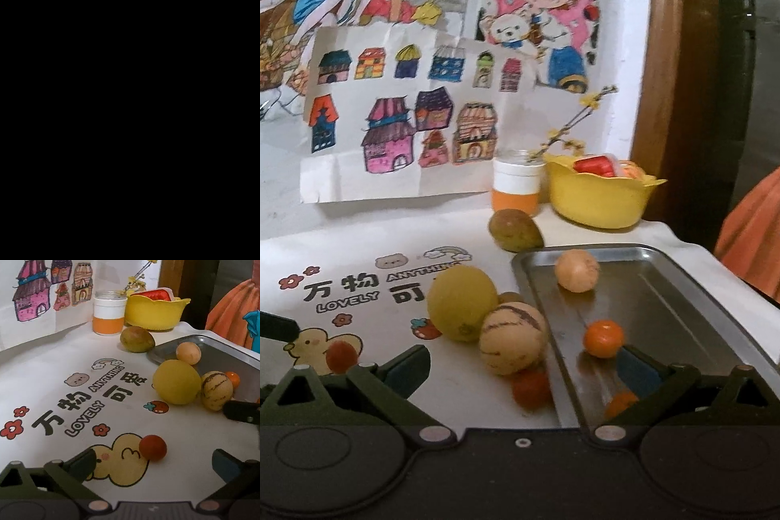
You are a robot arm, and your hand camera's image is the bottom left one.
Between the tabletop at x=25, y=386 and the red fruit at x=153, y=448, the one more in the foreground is the red fruit.
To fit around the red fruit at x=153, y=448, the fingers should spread 2.6 centimetres.
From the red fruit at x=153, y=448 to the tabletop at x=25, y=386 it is 21.1 centimetres.
